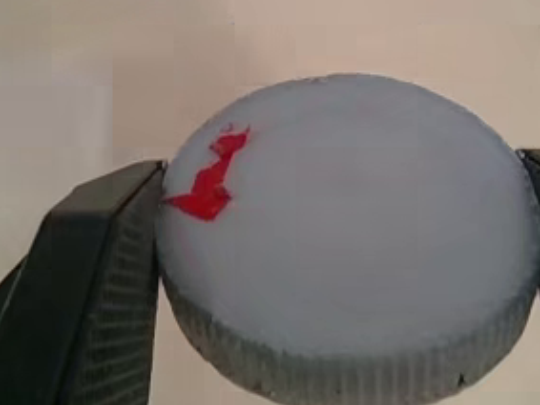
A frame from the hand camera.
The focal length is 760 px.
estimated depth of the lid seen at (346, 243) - 8.8 cm.
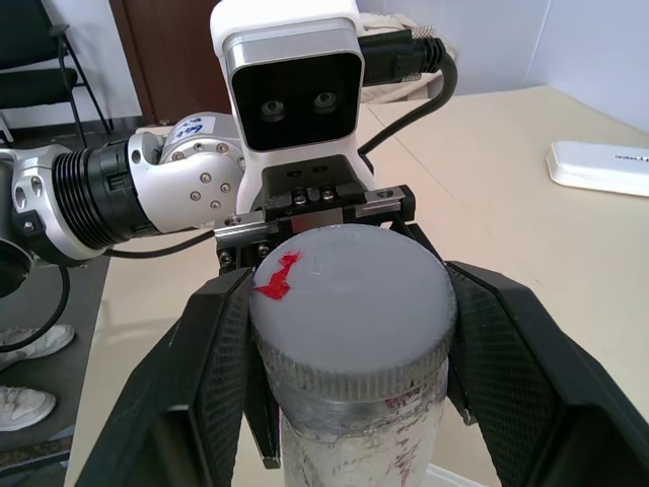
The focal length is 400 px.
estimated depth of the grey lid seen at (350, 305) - 8.8 cm.
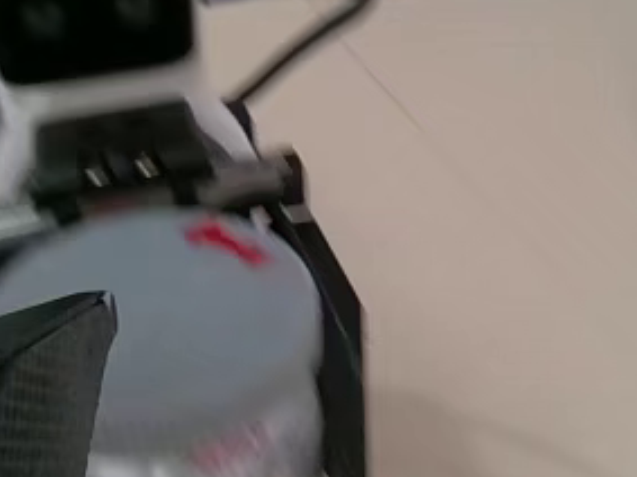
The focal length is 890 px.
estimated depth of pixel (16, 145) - 20.7 cm.
